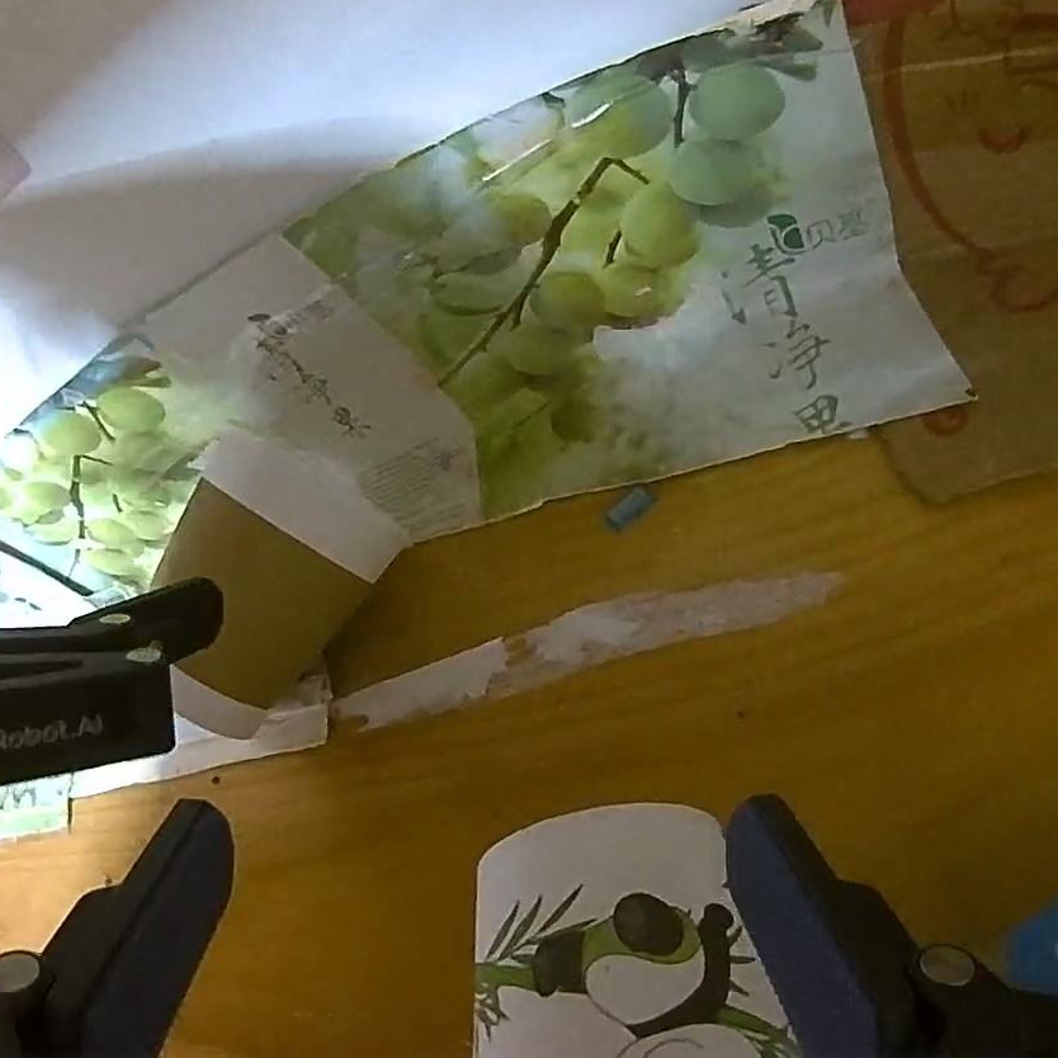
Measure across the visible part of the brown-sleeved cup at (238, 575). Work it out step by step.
Physical span: about 5.8 cm
Endpoints: (177, 528), (325, 643)
Span in the image = sqrt((325 - 177)^2 + (643 - 528)^2) = 187 px
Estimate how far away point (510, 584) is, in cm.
23.8
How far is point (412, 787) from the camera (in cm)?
22.4
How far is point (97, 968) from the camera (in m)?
0.075
